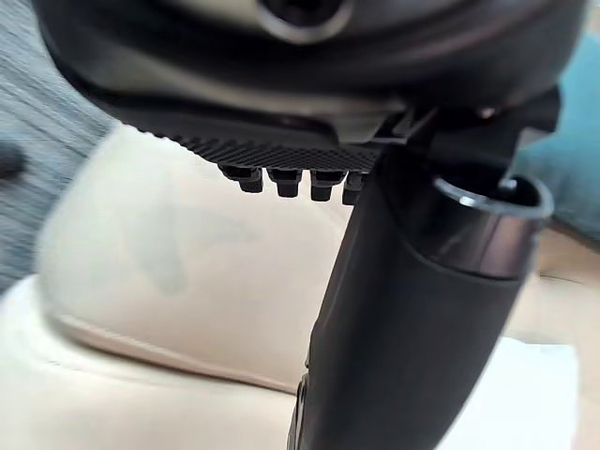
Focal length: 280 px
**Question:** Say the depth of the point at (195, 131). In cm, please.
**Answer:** 5.7 cm.

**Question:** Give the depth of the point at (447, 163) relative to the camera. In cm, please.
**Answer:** 4.8 cm.

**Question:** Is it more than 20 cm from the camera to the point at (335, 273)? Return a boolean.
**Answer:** False

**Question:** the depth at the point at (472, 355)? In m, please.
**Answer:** 0.055 m.

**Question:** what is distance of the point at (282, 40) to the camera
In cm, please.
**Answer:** 4.0 cm.

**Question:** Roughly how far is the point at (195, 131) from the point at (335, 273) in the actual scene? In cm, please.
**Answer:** 4.5 cm.

